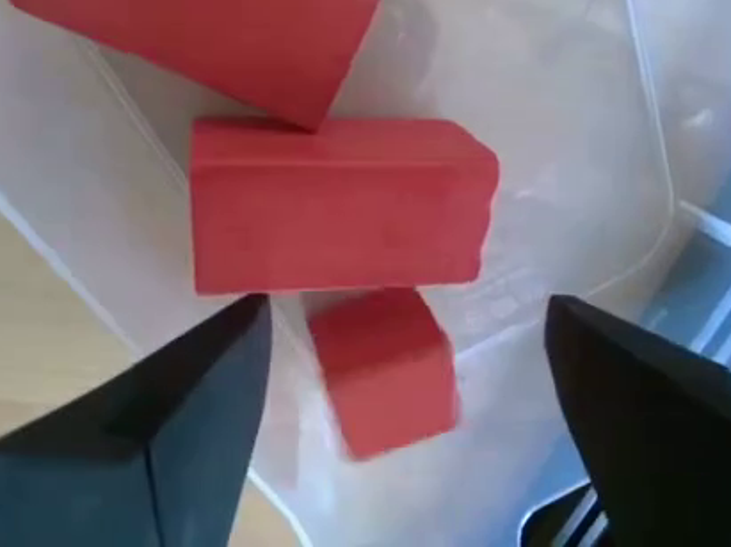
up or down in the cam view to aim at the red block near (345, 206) up
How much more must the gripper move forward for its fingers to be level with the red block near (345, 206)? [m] 0.009
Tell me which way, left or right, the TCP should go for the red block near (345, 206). left
